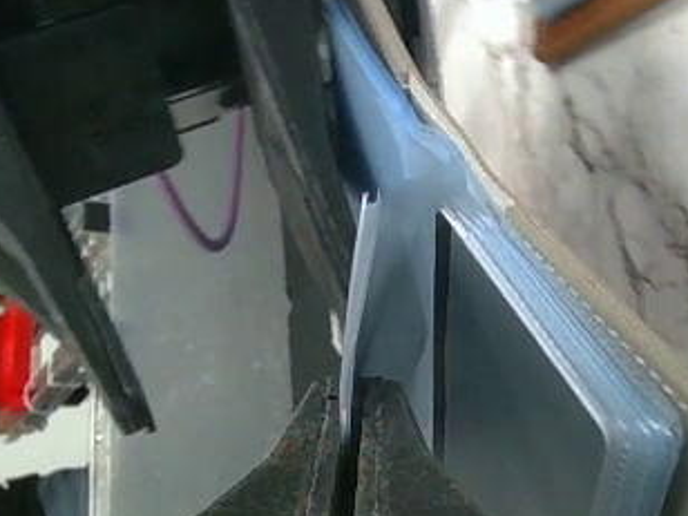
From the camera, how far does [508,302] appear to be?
132 millimetres

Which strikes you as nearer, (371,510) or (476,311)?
(371,510)

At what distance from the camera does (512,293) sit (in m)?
0.13

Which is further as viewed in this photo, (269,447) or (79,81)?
(269,447)

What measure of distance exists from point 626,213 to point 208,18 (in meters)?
0.13

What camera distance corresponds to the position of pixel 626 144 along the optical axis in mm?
253

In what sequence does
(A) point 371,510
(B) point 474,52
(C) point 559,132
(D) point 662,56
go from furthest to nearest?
(B) point 474,52 > (C) point 559,132 > (D) point 662,56 > (A) point 371,510

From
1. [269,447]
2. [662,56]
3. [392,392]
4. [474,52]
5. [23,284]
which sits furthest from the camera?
[269,447]

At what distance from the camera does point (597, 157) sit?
26.4 centimetres

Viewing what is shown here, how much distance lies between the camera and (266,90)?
0.634ft

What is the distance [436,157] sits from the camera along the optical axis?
15.9 cm

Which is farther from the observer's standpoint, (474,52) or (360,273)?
(474,52)

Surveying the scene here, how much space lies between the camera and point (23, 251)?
7.01 inches

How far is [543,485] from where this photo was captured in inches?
5.12

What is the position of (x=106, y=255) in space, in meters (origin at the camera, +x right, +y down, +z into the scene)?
(-0.225, -0.002, 0.850)

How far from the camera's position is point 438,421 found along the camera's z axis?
0.16m

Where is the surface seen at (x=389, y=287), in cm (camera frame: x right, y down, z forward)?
(0.8, 0.5, 15.1)

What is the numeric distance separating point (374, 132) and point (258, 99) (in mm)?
39

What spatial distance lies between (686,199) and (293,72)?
113mm

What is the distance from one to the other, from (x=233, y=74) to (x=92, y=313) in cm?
8.9

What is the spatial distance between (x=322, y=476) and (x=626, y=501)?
43 millimetres

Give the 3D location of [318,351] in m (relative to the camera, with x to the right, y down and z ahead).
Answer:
(-0.012, 0.045, 0.419)
